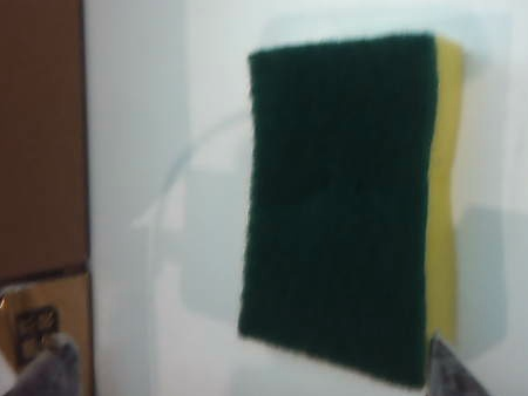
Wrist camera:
* **the sponge at 344,110 end-to-end length (cm):** 10.6
* **camera-to-sponge at 344,110 distance (cm):** 17.7
